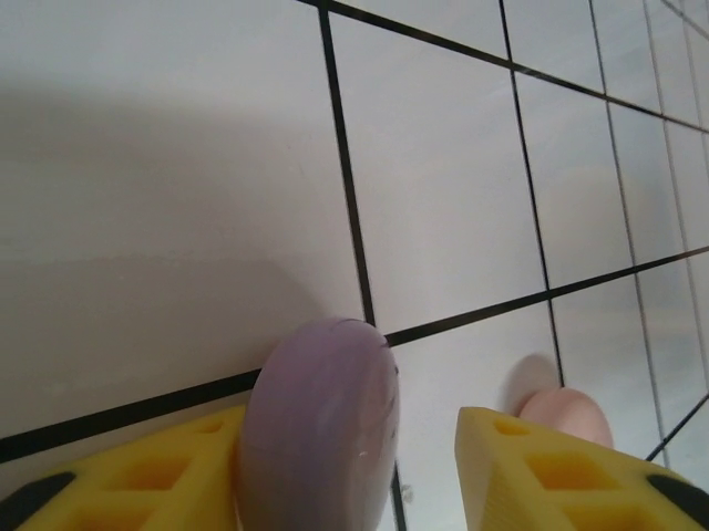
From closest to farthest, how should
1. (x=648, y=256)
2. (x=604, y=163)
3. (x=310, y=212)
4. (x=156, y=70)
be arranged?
1. (x=156, y=70)
2. (x=310, y=212)
3. (x=604, y=163)
4. (x=648, y=256)

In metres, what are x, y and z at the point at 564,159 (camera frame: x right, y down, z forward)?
(0.102, -0.052, 0.209)

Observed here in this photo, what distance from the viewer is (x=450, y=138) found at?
156 mm

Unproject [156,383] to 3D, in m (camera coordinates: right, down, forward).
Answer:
(-0.040, 0.023, 0.088)

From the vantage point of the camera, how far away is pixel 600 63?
251 mm

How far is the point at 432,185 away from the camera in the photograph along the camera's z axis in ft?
0.483

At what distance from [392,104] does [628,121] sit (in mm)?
207

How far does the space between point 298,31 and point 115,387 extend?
100mm

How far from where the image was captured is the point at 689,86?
0.361m

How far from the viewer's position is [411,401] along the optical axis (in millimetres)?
131

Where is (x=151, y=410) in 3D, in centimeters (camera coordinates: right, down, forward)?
(-4.0, 2.9, 8.7)

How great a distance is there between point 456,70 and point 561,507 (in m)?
0.150

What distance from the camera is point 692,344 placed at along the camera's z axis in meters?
0.296

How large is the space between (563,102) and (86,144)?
211 mm

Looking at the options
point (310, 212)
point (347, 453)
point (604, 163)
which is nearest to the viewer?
point (347, 453)

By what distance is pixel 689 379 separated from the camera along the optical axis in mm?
285

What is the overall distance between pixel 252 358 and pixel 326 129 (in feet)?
0.214

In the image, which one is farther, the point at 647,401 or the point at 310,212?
the point at 647,401

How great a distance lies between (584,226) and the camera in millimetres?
214

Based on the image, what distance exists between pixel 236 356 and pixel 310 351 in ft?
0.095

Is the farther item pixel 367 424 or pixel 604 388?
pixel 604 388

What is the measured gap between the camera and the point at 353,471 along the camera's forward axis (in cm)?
7.2

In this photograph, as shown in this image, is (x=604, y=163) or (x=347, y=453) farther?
(x=604, y=163)
